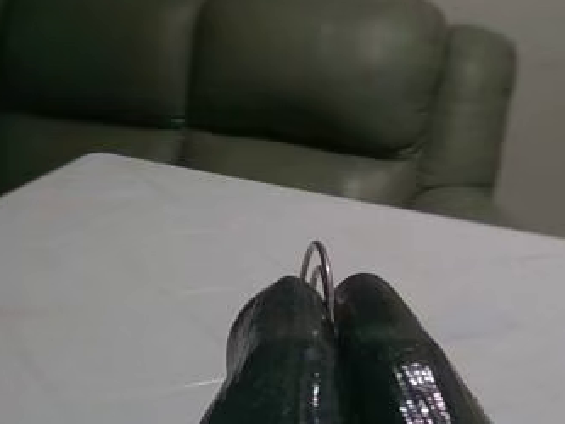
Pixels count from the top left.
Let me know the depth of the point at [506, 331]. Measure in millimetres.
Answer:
488
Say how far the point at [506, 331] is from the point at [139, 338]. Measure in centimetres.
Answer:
25.7
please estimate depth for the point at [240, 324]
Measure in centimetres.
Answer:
8.9
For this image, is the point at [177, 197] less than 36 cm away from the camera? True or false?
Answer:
false
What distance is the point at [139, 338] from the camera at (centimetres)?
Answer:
41.0
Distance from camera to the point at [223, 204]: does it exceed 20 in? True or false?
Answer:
true
